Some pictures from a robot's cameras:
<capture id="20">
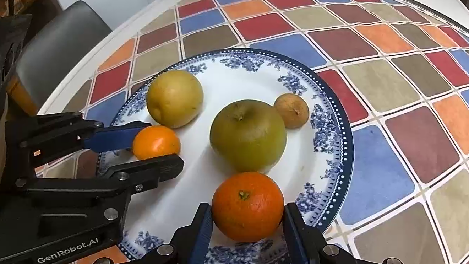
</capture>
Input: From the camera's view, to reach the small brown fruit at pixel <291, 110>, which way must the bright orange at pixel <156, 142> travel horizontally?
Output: right
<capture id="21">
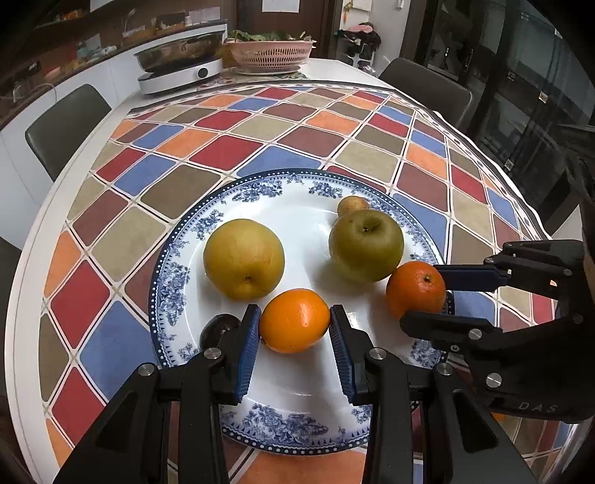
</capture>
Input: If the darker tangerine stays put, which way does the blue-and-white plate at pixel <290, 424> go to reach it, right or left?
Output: right
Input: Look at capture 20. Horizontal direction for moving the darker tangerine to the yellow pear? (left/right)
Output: left
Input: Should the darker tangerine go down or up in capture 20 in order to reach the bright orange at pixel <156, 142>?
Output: up
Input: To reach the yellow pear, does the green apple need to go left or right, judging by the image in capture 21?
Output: left
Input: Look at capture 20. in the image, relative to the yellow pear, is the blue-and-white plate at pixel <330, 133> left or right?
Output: right
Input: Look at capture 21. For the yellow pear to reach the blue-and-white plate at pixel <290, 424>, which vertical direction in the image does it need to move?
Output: down
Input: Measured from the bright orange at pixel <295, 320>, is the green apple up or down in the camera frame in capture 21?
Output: up
